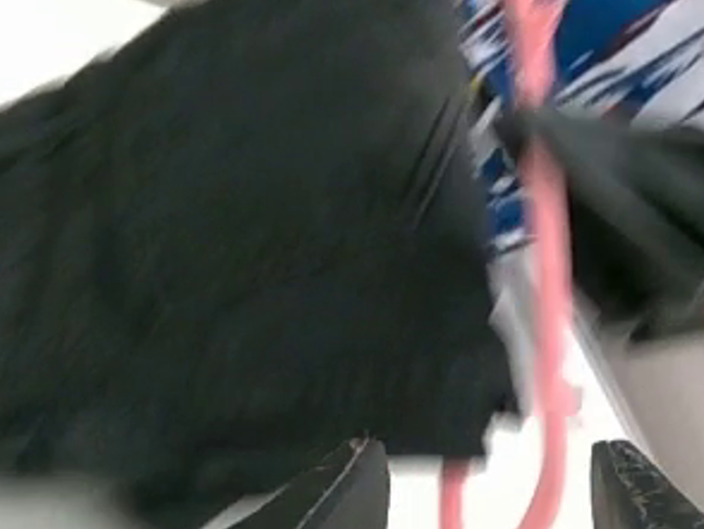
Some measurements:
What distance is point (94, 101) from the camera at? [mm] 399 millimetres
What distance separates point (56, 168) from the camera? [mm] 401 millimetres
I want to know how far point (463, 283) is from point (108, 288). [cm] 14.1 centimetres
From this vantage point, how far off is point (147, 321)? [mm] 376 millimetres
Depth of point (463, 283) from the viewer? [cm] 33.0 centimetres
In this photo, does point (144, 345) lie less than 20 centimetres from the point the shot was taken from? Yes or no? no
